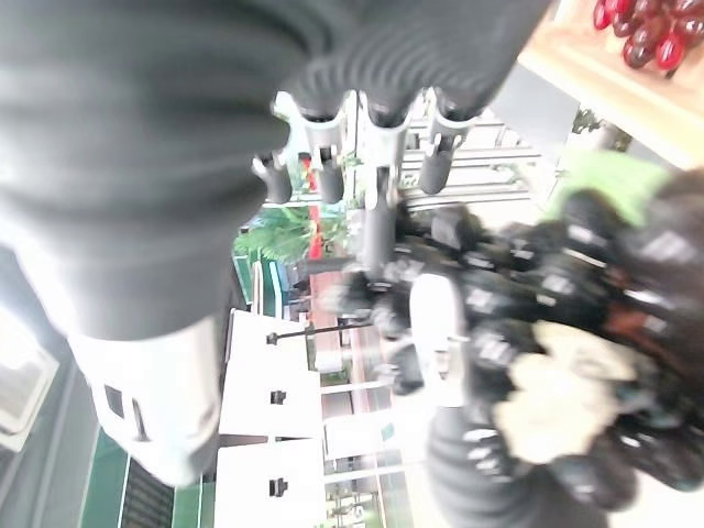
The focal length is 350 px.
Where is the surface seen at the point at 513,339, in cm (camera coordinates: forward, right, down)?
(12.0, 6.1, 2.0)

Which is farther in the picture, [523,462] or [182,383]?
[523,462]

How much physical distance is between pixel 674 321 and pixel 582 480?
0.185 ft

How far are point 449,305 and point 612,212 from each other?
0.206 feet

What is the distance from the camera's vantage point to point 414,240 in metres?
0.16

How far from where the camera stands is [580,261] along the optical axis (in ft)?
0.41

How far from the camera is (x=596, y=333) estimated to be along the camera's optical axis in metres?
0.12

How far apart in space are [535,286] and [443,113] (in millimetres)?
73

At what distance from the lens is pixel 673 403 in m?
0.10

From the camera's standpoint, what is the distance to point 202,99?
45 mm

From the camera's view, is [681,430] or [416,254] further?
[416,254]

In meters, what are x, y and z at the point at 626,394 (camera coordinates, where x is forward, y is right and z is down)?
(0.105, 0.088, 0.035)

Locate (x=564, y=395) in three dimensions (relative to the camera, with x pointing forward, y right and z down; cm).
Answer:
(11.0, 7.2, 3.6)

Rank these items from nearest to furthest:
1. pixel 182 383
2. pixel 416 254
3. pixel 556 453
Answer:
pixel 182 383, pixel 556 453, pixel 416 254

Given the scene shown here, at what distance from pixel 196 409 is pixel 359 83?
87mm

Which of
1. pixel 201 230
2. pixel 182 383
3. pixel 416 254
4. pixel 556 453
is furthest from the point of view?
pixel 416 254

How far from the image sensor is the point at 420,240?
163 mm

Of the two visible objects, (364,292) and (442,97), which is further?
(364,292)

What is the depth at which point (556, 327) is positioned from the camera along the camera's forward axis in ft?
0.40

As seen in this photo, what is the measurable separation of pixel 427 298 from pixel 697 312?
81 mm

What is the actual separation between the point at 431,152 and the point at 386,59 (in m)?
0.06

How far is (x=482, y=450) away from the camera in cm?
13.6

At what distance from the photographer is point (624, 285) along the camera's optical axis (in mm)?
117
